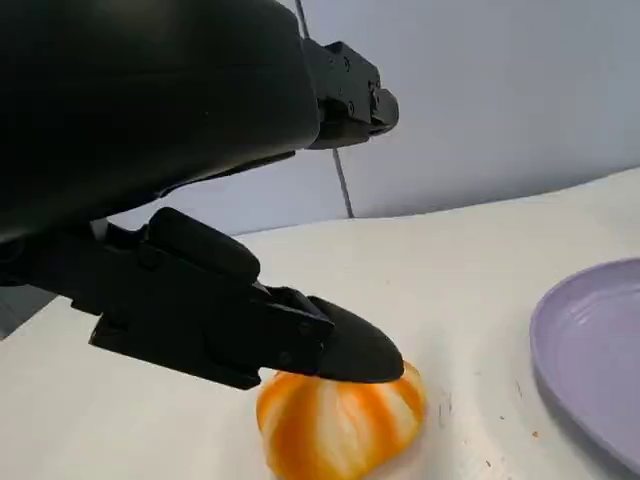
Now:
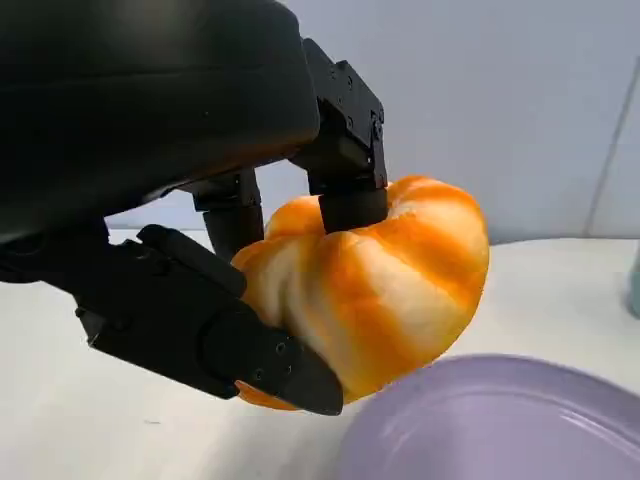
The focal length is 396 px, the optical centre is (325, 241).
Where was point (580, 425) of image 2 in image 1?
out of view
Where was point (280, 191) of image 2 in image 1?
[378, 178]
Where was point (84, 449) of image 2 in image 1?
hidden
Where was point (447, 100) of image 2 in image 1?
[524, 63]
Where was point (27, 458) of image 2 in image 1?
hidden
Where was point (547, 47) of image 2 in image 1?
out of view
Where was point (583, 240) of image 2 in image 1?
out of view
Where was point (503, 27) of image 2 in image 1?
out of view
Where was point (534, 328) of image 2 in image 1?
out of view
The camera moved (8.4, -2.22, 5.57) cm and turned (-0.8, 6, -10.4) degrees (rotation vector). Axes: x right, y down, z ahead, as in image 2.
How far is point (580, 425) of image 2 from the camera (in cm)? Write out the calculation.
In image 1: out of view, so can't triangulate
Depth by eye ~ 23.1 cm
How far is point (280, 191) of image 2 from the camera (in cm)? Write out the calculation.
In image 1: (378, 178)
Lens distortion: small
Without the rotation = (378, 178) rotated by (0.8, -6, 10.4) degrees = (347, 180)
Shift in x = 347 - 280 = 67 px
Pixels from centre = 347 - 325 = 22 px
Depth = (focal length * move right - pixels from centre * move ahead) / shift = (396 * 8.4 - 22 * 5.57) / 67 = (3326.4 - 122.54) / 67 = 3203.86 / 67 = 47.8 cm
